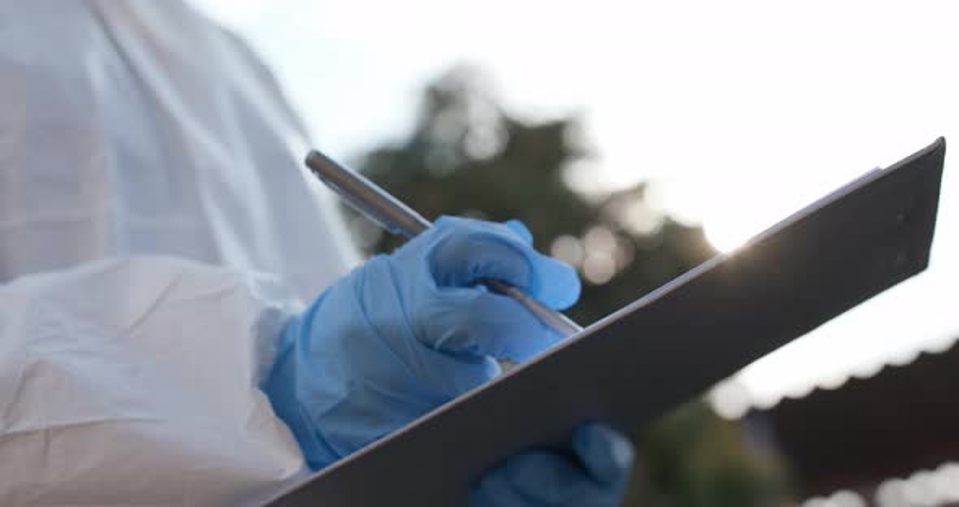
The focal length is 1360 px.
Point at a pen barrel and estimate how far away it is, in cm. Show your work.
Pixel: (413, 228)
Edge pixels: (306, 156), (576, 332)
Span in pixels = sqrt((576 - 306)^2 + (332 - 156)^2) = 322 px
Physical span: about 13.6 cm
Distance = focal length * physical span / span in pixels = 1360 * 13.6 / 322 = 57.4 cm
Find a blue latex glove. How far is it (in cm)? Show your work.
Pixel: (410, 335)
Edge pixels: (277, 413), (546, 257)
Span in pixels = sqrt((546 - 277)^2 + (413 - 257)^2) = 311 px
Physical span: about 12.5 cm
Distance = focal length * physical span / span in pixels = 1360 * 12.5 / 311 = 54.7 cm
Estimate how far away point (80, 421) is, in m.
0.497
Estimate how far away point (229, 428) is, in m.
0.519
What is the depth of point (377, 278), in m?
0.550
